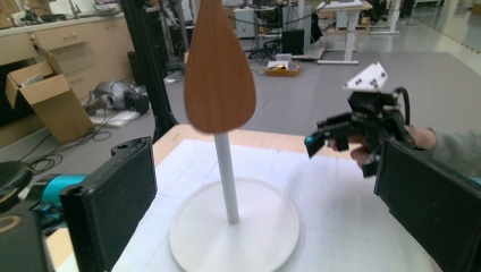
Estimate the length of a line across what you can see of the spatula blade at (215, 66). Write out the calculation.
Physical size ≈ 6.2 cm
Opposite edges: (186, 66), (249, 66)
Size in pixels = 249 - 186 = 63 px
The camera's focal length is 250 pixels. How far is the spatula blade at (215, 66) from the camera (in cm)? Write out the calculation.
Distance from the camera = focal length · physical size / size in pixels = 250 · 6.2 / 63 = 24.6 cm
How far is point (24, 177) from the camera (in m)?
0.937
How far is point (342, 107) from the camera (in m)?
2.031
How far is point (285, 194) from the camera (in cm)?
43.7
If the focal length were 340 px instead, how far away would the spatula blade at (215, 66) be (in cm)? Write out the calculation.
Distance from the camera = focal length · physical size / size in pixels = 340 · 6.2 / 63 = 33.5 cm
